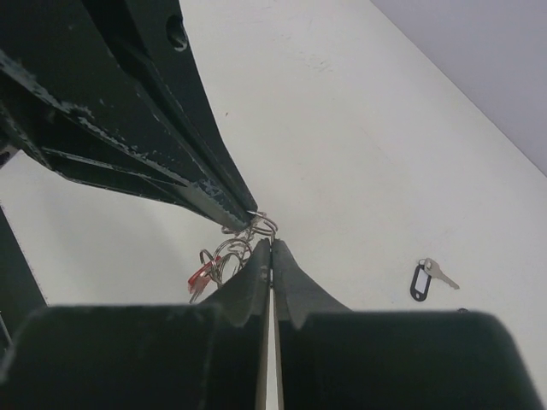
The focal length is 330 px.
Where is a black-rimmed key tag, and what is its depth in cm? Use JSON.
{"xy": [422, 279], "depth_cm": 40.6}
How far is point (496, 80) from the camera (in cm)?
55.1
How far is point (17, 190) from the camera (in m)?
0.339
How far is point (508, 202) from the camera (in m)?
0.504
